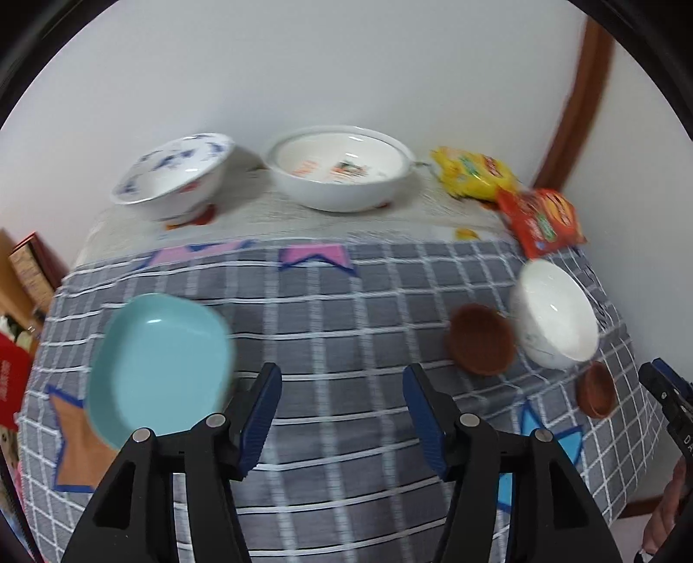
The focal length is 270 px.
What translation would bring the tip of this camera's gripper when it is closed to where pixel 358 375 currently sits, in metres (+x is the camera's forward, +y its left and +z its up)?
(0.087, -0.014, -0.027)

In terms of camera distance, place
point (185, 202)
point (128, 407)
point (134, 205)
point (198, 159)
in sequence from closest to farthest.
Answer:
point (128, 407) < point (134, 205) < point (185, 202) < point (198, 159)

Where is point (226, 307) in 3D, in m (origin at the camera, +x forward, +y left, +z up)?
(0.243, 0.113, -0.006)

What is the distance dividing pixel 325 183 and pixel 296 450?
24.5 centimetres

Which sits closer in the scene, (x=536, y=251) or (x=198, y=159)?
(x=536, y=251)

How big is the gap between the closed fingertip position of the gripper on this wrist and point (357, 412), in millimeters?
81

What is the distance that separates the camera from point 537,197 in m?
0.306

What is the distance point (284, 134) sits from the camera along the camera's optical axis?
13.12 inches

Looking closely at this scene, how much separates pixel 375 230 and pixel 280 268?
122 mm

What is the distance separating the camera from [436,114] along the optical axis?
0.368m

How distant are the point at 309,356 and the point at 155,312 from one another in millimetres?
154

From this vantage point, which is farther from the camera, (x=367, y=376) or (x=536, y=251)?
(x=536, y=251)

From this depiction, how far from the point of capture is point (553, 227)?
29.6 centimetres

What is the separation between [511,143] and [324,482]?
26.04 inches

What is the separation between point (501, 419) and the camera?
0.643 ft

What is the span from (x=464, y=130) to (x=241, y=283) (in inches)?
18.85

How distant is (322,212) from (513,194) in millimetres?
282

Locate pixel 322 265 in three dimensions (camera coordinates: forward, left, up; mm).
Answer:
(276, 20, 37)

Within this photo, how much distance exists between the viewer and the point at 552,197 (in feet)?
1.032

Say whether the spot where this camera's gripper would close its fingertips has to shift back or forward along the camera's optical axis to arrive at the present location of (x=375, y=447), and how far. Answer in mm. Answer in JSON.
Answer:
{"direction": "forward", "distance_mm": 46}

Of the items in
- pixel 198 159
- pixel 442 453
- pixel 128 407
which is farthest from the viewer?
pixel 198 159

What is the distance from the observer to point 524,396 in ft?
0.671

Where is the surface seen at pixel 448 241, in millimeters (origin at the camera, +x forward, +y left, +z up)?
(308, -132, 74)

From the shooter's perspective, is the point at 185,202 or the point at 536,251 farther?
the point at 536,251

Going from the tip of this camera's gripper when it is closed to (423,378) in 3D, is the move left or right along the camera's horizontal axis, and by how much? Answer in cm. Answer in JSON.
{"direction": "right", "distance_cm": 3.1}

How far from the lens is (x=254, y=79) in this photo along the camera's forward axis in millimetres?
277

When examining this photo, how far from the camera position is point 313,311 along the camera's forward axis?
249mm
